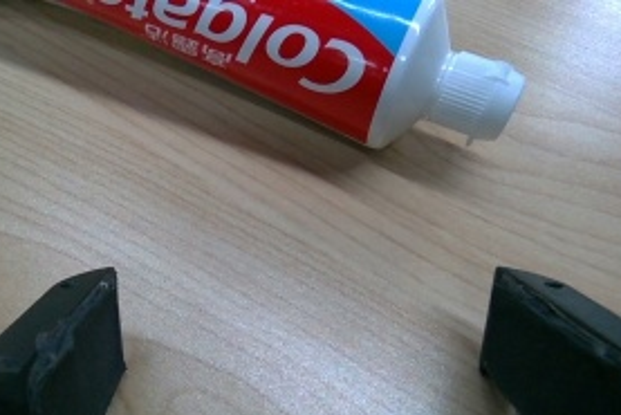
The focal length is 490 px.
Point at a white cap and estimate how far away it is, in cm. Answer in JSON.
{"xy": [478, 84], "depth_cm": 11.0}
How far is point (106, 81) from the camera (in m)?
0.15
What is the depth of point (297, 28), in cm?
10.8
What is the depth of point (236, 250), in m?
0.12
